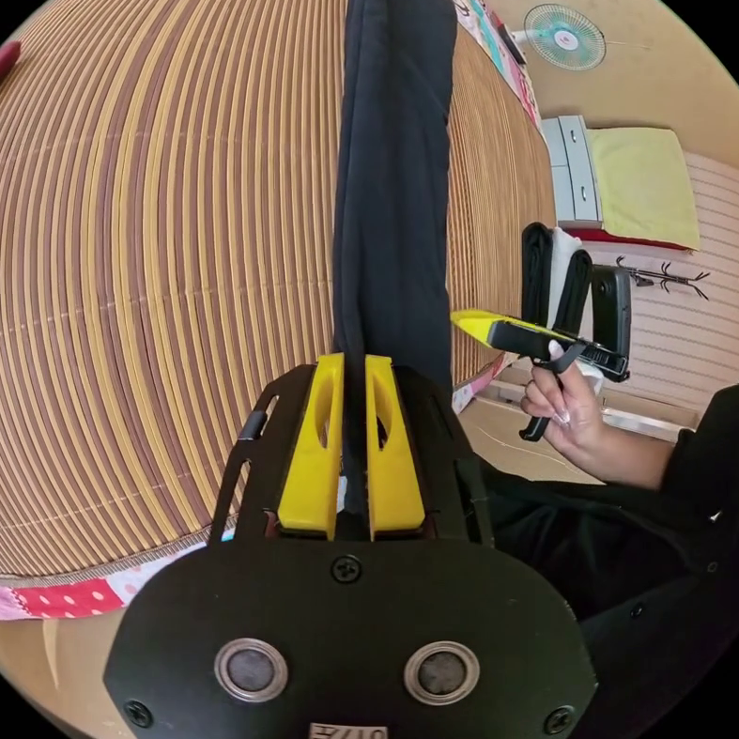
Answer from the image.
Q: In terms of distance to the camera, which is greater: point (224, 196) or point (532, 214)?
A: Point (532, 214) is deeper.
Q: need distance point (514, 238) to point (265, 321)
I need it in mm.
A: It's about 639 millimetres.
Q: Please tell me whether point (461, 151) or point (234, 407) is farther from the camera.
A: It would be point (461, 151).
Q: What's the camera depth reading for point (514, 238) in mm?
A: Looks like 562 millimetres.
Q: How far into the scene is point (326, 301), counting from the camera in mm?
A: Roughly 251 millimetres.
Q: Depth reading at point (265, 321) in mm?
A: 216 millimetres from the camera.
